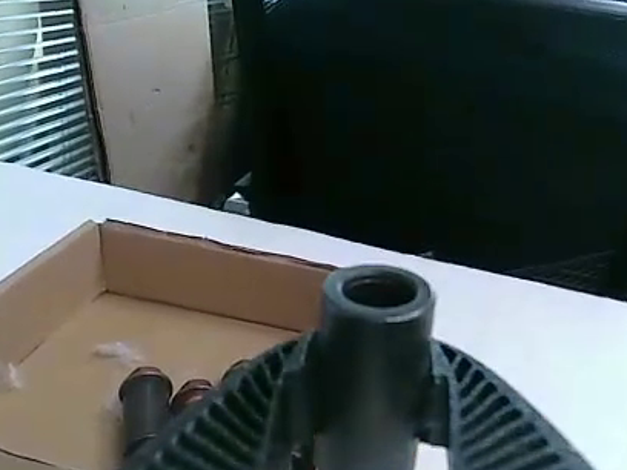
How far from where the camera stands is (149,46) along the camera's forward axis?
1353mm

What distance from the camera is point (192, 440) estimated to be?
0.329 feet

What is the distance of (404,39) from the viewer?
2.010 feet

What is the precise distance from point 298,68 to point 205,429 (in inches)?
23.19

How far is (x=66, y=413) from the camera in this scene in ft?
0.957

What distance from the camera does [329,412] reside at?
12.3 cm

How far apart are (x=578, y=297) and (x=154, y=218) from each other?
0.279 metres

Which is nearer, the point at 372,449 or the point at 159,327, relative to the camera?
the point at 372,449

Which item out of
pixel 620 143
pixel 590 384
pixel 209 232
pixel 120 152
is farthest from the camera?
pixel 120 152

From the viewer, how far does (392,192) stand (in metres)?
0.699

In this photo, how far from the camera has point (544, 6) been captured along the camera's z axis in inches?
22.06

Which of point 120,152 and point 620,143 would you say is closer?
point 620,143

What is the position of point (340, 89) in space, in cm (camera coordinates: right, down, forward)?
(2.6, -13.7, 65.7)

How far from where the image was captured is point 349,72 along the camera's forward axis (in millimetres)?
644

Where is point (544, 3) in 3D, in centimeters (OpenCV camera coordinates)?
(19.1, -19.2, 56.0)

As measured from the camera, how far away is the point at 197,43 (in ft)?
5.012

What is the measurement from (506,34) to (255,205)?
325 millimetres

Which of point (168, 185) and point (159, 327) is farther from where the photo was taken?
point (168, 185)

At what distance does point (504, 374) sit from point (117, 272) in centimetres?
20.8

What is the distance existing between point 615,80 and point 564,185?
11.2 cm

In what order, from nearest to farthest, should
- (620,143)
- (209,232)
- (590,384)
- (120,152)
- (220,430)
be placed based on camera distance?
(220,430), (590,384), (209,232), (620,143), (120,152)

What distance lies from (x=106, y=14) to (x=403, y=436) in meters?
1.221

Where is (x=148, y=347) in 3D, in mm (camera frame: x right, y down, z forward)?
(-77, 53, 336)
